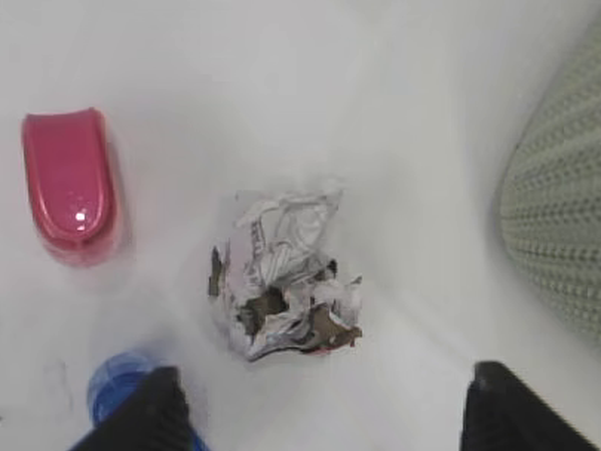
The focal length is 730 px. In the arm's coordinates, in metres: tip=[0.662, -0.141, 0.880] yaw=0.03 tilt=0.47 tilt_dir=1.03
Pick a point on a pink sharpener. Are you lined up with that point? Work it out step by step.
Pink sharpener: pixel (71, 183)
Where the gripper would land: (244, 321)
Gap right in the picture ≈ -0.042 m
Gap up in the picture ≈ 0.036 m
Picture right, in the arm's axes = (cos(yaw), sin(yaw)) = (cos(0.03), sin(0.03)) = (1.000, 0.030)
Picture up, in the arm's axes = (-sin(yaw), cos(yaw)) = (-0.030, 1.000)
Move = gap right × picture right + gap up × picture up = -0.042 × (1.000, 0.030) + 0.036 × (-0.030, 1.000) = (-0.043, 0.035) m
Goal = tip + move = (0.662, -0.141) + (-0.043, 0.035) = (0.619, -0.106) m
Distance to move = √((-0.043)² + 0.035²) = 0.055 m
Lined up (within 0.02 m)? 0.055 ≥ 0.02, so no
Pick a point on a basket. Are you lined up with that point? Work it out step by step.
Basket: pixel (592, 174)
Where the gripper would land: (244, 321)
Gap right in the picture ≈ 0.070 m
Gap up in the picture ≈ 0.037 m
Picture right, in the arm's axes = (cos(yaw), sin(yaw)) = (cos(0.03), sin(0.03)) = (1.000, 0.030)
Picture up, in the arm's axes = (-sin(yaw), cos(yaw)) = (-0.030, 1.000)
Move = gap right × picture right + gap up × picture up = 0.070 × (1.000, 0.030) + 0.037 × (-0.030, 1.000) = (0.069, 0.039) m
Goal = tip + move = (0.662, -0.141) + (0.069, 0.039) = (0.731, -0.102) m
Distance to move = √(0.069² + 0.039²) = 0.079 m
Lined up (within 0.02 m)? 0.079 ≥ 0.02, so no
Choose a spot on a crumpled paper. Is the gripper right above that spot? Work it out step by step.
Crumpled paper: pixel (285, 275)
Where the gripper would land: (244, 321)
Gap right in the picture ≈ 0.010 m
Gap up in the picture ≈ 0.013 m
Picture right, in the arm's axes = (cos(yaw), sin(yaw)) = (cos(0.03), sin(0.03)) = (1.000, 0.030)
Picture up, in the arm's axes = (-sin(yaw), cos(yaw)) = (-0.030, 1.000)
Move = gap right × picture right + gap up × picture up = 0.010 × (1.000, 0.030) + 0.013 × (-0.030, 1.000) = (0.010, 0.013) m
Goal = tip + move = (0.662, -0.141) + (0.010, 0.013) = (0.672, -0.128) m
Distance to move = √(0.010² + 0.013²) = 0.016 m
Lined up (within 0.02 m)? 0.016 < 0.02, so yes
